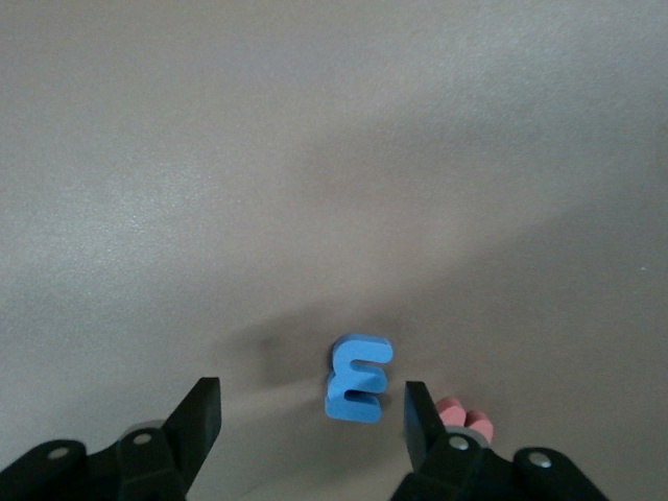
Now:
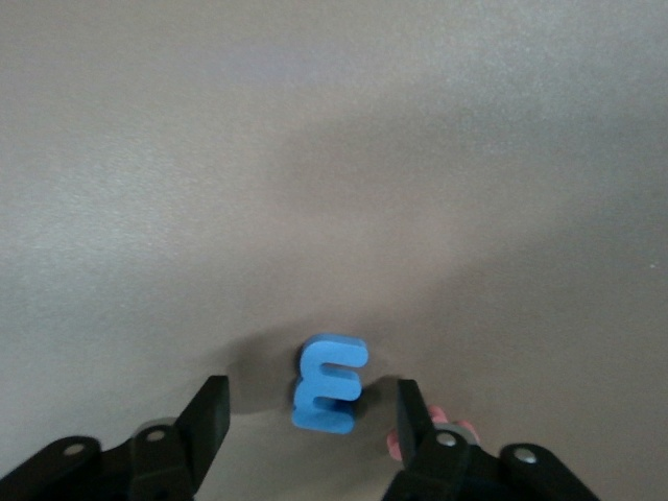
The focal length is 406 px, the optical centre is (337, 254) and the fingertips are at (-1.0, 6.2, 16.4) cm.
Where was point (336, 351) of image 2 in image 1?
[364, 349]
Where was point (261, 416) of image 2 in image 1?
[297, 409]
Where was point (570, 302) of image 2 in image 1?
[571, 302]
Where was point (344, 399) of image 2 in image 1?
[372, 392]
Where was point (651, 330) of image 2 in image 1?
[644, 325]
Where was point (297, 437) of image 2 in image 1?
[331, 427]
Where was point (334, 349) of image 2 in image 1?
[362, 347]
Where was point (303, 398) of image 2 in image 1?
[335, 391]
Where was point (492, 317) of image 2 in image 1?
[501, 317]
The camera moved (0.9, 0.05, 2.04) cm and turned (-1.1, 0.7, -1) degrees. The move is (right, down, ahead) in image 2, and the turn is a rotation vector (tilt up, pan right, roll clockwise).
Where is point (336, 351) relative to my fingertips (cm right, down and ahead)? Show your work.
Same point in image 1: (364, 349)
Lens distortion: small
Corrected for the turn = (364, 349) rotated by (1.1, -0.7, 1) degrees = (357, 341)
Shift in x = 357 − 336 = 21 px
Pixels from centre = 357 − 337 = 20 px
Depth = (focal length × move right − pixels from centre × move ahead) ÷ shift = (406 × 0.9 − 20 × 2.04) ÷ 21 = (365.4 − 40.8) ÷ 21 = 324.6 ÷ 21 = 15.5 cm
Right of the camera = (x − centre x) × depth ÷ focal length = (336 − 337) × 15.5 ÷ 406 = 0.0 cm
Down from the camera = (y − centre y) × depth ÷ focal length = (351 − 254) × 15.5 ÷ 406 = 3.7 cm
Offset = (right, down, depth) − fingertips = (0.0, 3.7, 15.5) − (-1.0, 6.2, 16.4) = (1.0, -2.5, -0.9) cm
Between the fingers? no
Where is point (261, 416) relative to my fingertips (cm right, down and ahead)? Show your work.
Same point in image 1: (297, 409)
Lens distortion: small
Corrected for the turn = (297, 409) rotated by (1.1, -0.7, 1) degrees = (290, 400)
Shift in x = 290 − 261 = 29 px
Pixels from centre = 290 − 337 = -47 px
Depth = (focal length × move right − pixels from centre × move ahead) ÷ shift = (406 × 0.9 − (-47) × 2.04) ÷ 29 = (365.4 − (-95.88)) ÷ 29 = 461.28 ÷ 29 = 15.9 cm
Right of the camera = (x − centre x) × depth ÷ focal length = (261 − 337) × 15.9 ÷ 406 = -3.0 cm
Down from the camera = (y − centre y) × depth ÷ focal length = (416 − 254) × 15.9 ÷ 406 = 6.3 cm
Offset = (right, down, depth) − fingertips = (-3.0, 6.3, 15.9) − (-1.0, 6.2, 16.4) = (-2.0, 0.1, -0.5) cm
Between the fingers? yes
